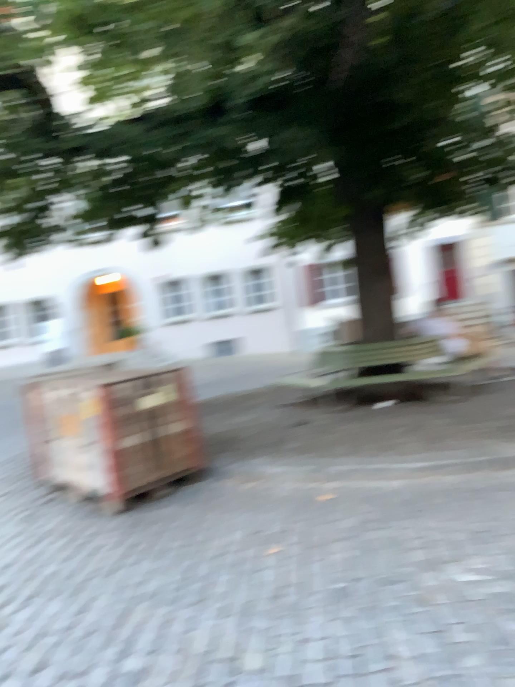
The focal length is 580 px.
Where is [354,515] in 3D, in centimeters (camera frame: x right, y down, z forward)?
(60, 109, 352)

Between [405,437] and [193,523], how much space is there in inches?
82.2

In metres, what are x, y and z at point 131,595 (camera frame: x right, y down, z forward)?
(-0.62, 1.29, 2.86)

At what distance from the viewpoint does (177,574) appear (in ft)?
9.96

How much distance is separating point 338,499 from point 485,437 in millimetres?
1548

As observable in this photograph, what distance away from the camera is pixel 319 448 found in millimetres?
4953

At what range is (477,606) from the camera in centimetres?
240

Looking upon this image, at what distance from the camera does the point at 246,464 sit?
189 inches

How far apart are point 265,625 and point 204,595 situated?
0.45m

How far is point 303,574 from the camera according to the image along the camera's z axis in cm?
286

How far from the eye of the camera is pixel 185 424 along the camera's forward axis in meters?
4.43

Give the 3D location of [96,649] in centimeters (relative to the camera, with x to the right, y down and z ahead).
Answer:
(-66, 130, 240)

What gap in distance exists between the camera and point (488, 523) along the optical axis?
10.4 ft

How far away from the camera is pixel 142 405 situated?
4344mm

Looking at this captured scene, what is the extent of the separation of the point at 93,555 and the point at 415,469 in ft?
7.41

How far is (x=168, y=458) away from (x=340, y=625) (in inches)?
88.6

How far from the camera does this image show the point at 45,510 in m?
4.39
